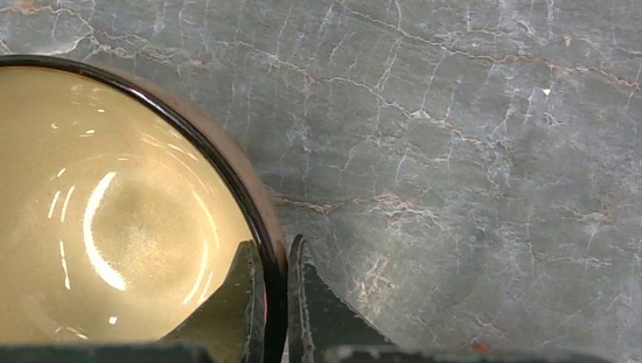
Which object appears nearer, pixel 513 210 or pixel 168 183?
pixel 168 183

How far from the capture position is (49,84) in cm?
13.1

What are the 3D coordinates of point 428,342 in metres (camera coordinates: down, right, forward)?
(0.069, 0.046, 0.217)

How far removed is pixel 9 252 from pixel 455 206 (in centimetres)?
17.6

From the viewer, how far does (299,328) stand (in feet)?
0.274

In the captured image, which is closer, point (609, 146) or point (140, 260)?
point (140, 260)

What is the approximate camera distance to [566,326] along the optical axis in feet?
0.715

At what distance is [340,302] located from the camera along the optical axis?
9.7 centimetres

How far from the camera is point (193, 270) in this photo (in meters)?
0.182

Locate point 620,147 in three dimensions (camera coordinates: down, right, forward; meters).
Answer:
(-0.014, 0.127, 0.224)

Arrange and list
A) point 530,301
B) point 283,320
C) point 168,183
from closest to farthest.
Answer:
point 283,320
point 168,183
point 530,301

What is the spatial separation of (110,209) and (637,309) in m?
0.218

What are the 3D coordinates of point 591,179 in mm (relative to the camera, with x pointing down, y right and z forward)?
(-1, 114, 222)

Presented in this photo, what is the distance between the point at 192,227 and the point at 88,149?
0.044m

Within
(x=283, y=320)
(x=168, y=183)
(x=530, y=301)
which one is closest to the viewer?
(x=283, y=320)

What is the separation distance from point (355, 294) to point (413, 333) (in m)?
0.030

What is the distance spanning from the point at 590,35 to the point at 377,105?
3.78 inches

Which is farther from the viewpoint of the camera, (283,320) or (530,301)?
(530,301)

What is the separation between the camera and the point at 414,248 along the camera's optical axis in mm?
220

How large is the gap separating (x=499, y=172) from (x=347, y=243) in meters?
0.072

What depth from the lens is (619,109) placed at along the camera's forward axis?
22.5 centimetres

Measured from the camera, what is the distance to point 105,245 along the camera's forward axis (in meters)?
0.183

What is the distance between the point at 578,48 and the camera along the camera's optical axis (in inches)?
8.91
